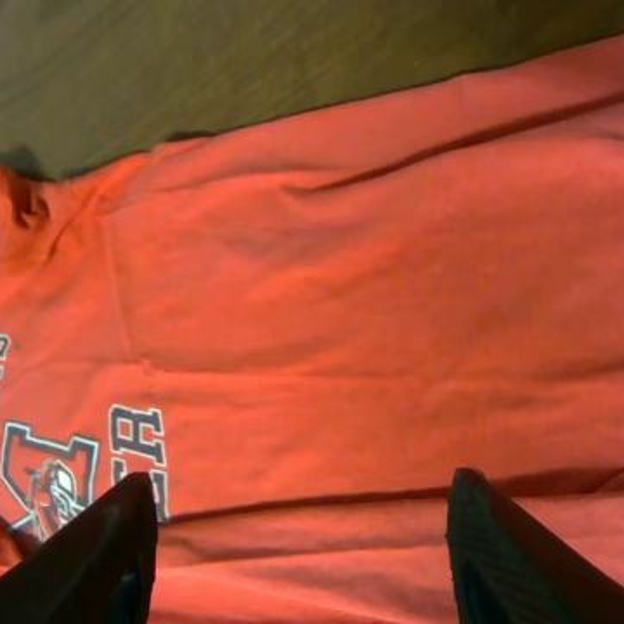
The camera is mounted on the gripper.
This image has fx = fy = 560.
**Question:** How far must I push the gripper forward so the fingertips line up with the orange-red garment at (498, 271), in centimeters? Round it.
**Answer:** Still 17 cm.

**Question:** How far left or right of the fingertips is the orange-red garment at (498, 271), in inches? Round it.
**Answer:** Just about 4 in right.

